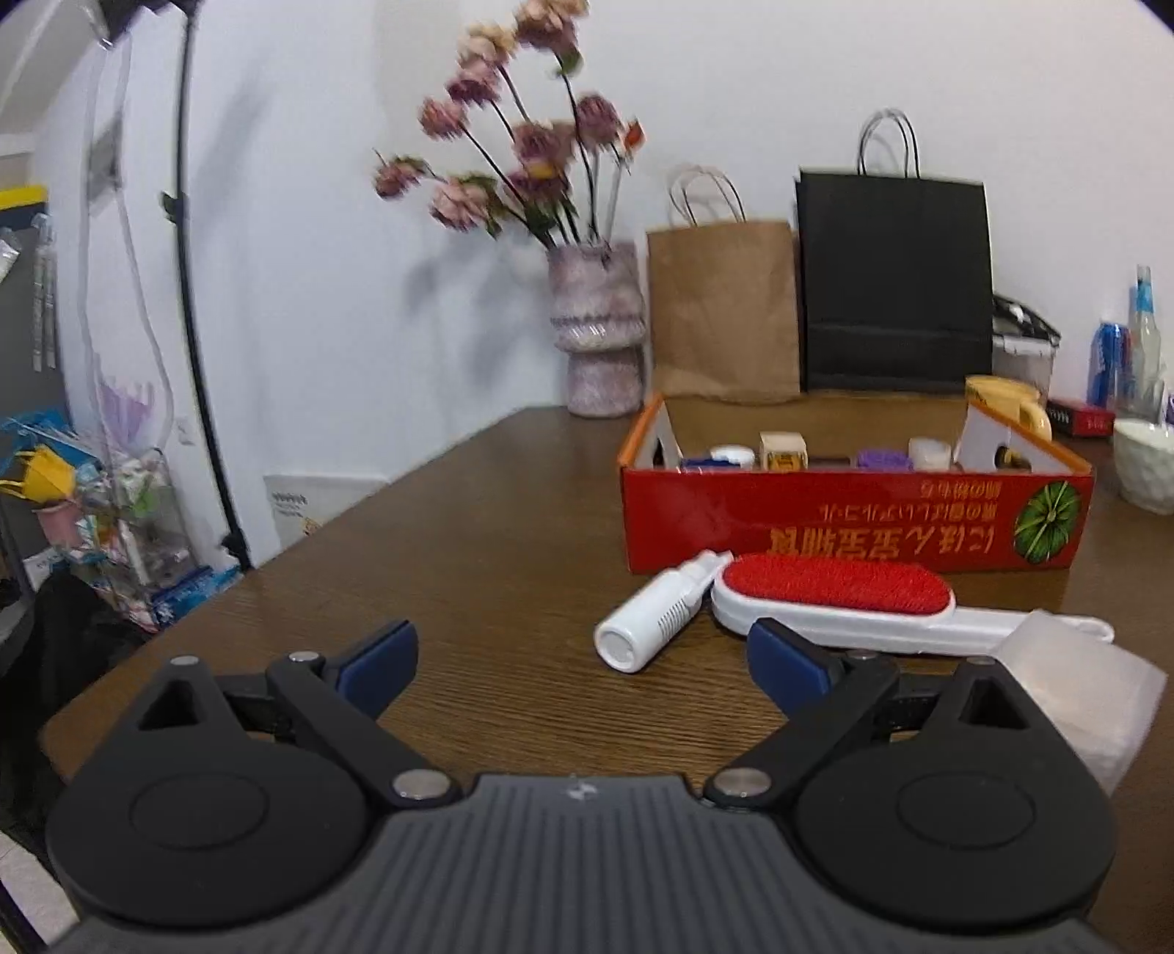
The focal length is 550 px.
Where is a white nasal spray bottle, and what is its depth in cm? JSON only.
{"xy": [642, 627], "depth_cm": 25.2}
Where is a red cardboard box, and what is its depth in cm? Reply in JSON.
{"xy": [980, 514], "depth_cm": 27.3}
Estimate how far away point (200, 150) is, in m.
0.940
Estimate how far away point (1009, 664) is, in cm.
16.2
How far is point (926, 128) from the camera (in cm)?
54.0
